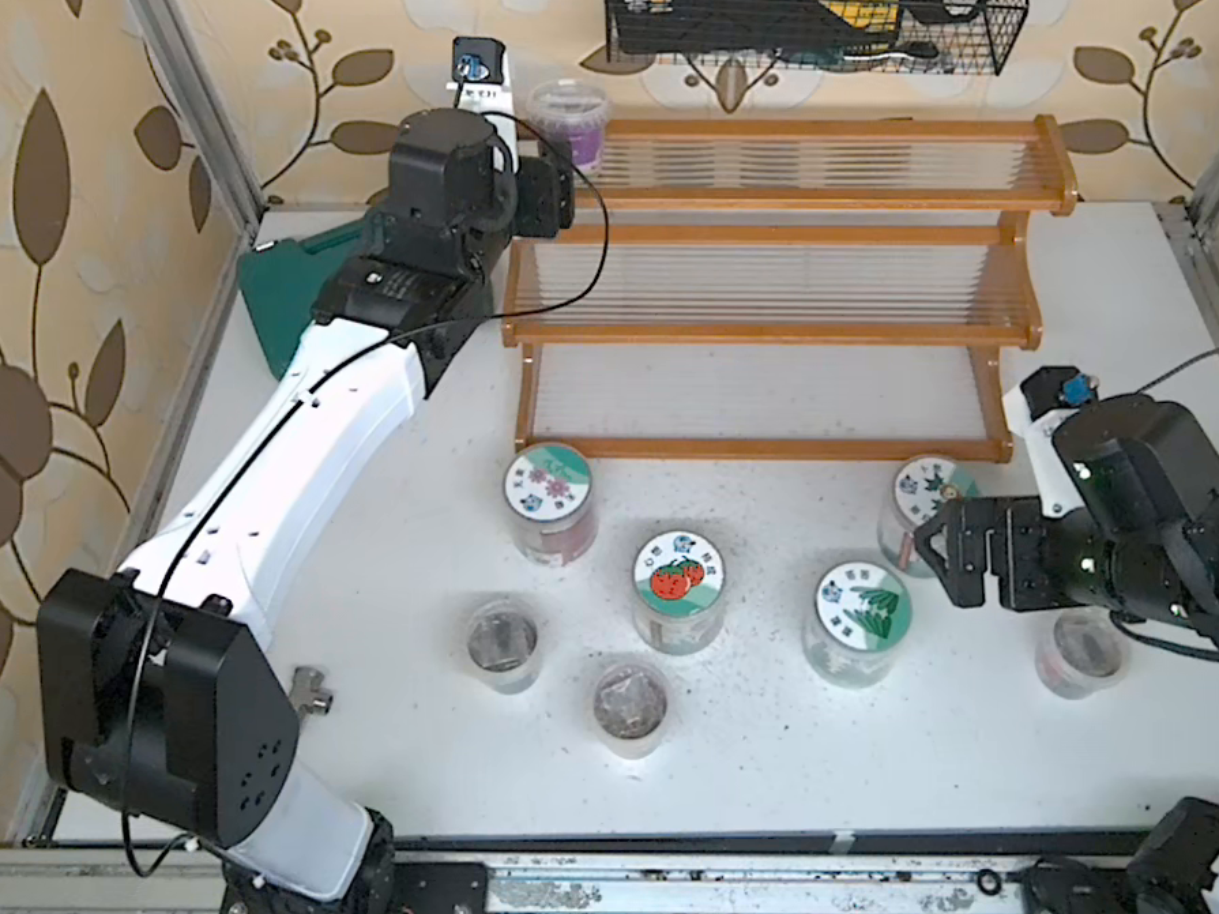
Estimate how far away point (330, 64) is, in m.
1.105
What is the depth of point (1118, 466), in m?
0.508
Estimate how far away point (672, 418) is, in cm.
103.9
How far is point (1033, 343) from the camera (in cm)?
90.5
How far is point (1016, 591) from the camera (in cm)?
59.9
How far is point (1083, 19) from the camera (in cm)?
105.5
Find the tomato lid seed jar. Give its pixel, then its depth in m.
(677, 576), 0.841 m
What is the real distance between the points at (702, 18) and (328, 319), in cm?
45.0
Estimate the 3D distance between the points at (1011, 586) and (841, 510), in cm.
38.4
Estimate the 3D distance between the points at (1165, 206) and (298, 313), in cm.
104.6
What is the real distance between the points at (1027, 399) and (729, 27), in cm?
41.5
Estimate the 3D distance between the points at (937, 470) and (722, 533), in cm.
21.2
